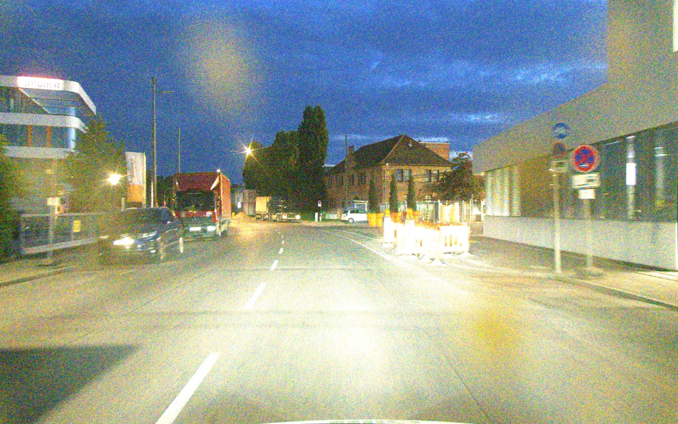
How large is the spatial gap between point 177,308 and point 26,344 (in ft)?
8.35

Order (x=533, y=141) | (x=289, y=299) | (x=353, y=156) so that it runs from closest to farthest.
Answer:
(x=289, y=299)
(x=533, y=141)
(x=353, y=156)

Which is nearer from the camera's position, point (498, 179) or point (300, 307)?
point (300, 307)

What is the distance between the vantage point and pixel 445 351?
641 cm

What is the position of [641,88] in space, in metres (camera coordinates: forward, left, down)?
(15.38, -8.02, -3.10)

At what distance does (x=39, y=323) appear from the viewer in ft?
27.3

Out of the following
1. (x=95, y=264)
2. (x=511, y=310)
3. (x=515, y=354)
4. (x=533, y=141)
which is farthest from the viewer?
(x=533, y=141)

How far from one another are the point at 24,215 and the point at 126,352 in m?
15.1

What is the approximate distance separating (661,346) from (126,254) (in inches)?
593

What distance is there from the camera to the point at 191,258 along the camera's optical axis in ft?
65.8

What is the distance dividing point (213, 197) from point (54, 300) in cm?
2110

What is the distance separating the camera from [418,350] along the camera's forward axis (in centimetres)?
642

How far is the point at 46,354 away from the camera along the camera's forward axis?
6.36 m

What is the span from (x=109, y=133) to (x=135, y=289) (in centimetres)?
3818

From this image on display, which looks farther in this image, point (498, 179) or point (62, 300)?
point (498, 179)

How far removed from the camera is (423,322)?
8.00m

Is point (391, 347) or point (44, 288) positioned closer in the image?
point (391, 347)

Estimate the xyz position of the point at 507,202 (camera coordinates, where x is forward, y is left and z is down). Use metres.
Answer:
(27.71, -7.92, -0.25)

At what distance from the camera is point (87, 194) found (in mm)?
44680

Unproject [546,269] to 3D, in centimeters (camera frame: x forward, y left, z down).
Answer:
(1510, -535, 153)

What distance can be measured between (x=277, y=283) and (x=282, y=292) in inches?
41.2

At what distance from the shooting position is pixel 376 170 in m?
71.5

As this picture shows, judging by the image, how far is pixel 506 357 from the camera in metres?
6.20
